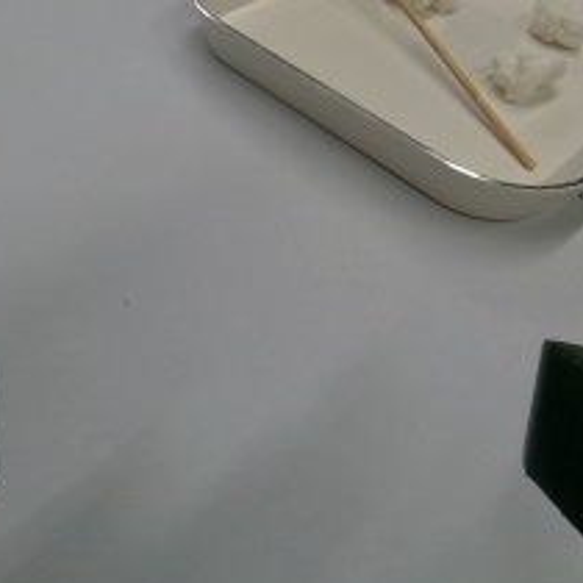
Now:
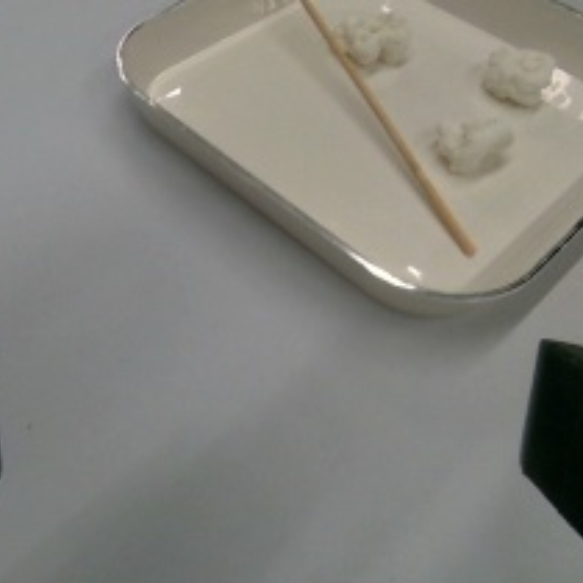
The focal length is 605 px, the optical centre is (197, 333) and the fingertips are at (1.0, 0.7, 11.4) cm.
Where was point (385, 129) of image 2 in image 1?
[445, 63]
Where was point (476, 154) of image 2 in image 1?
[531, 82]
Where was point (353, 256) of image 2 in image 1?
[429, 153]
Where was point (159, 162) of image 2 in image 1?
[228, 89]
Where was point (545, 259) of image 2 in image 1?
out of view
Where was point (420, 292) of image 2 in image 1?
[491, 182]
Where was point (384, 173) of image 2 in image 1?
[446, 102]
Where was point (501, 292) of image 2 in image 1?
[567, 186]
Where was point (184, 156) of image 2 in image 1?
[253, 84]
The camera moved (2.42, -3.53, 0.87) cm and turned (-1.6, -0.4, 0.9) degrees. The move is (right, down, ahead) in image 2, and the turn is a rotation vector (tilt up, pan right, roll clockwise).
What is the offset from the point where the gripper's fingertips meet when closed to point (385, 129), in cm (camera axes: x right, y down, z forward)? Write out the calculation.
In image 1: (445, 63)
Lens distortion: small
With the camera's turn undone = (445, 63) rotated by (1.6, 0.4, -0.9) degrees = (449, 38)
Disparity in y = 38 - 129 = -91 px
Pixels from centre = 38 - 333 = -295 px
Depth = (focal length × move down - pixels from centre × move ahead) / disparity = (605 × (-3.53) - (-295) × 0.87) / (-91) = (-2135.65 - (-256.65)) / (-91) = -1879 / (-91) = 20.6 cm
Right of the camera = (x - centre x) × depth / focal length = (385 - 197) × 20.6 / 605 = 6.4 cm
Down from the camera = (y - centre y) × depth / focal length = (129 - 333) × 20.6 / 605 = -6.9 cm
Offset = (right, down, depth) - fingertips = (6.4, -6.9, 20.6) - (1.0, 0.7, 11.4) = (5.4, -7.6, 9.2) cm
Between the fingers? no
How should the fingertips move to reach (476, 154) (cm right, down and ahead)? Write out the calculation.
In image 1: (531, 82)
Lens distortion: small
With the camera's turn undone = (531, 82) rotated by (1.6, 0.4, -0.9) degrees = (536, 56)
Disparity in y = 56 - 154 = -98 px
Pixels from centre = 56 - 333 = -277 px
Depth = (focal length × move down - pixels from centre × move ahead) / disparity = (605 × (-3.53) - (-277) × 0.87) / (-98) = (-2135.65 - (-240.99)) / (-98) = -1894.66 / (-98) = 19.3 cm
Right of the camera = (x - centre x) × depth / focal length = (476 - 197) × 19.3 / 605 = 8.9 cm
Down from the camera = (y - centre y) × depth / focal length = (154 - 333) × 19.3 / 605 = -5.7 cm
Offset = (right, down, depth) - fingertips = (8.9, -5.7, 19.3) - (1.0, 0.7, 11.4) = (7.9, -6.4, 7.9) cm
Between the fingers? no
